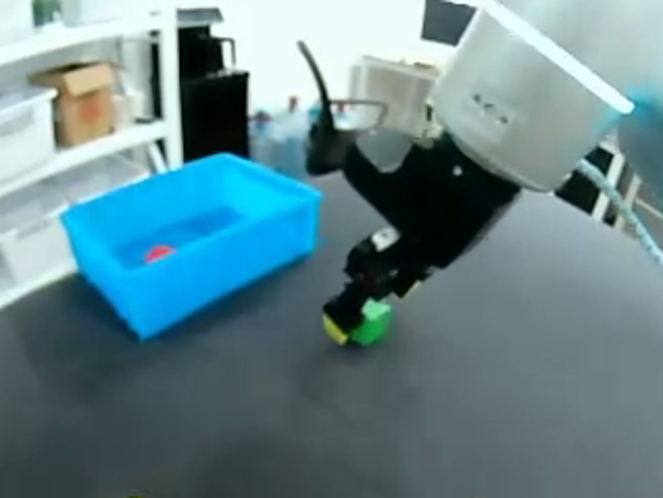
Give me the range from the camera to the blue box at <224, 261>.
roughly 39.5 cm
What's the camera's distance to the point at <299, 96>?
roughly 251.0 cm
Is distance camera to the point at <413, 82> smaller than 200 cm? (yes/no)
no
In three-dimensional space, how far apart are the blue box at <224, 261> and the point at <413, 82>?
roughly 285.3 cm
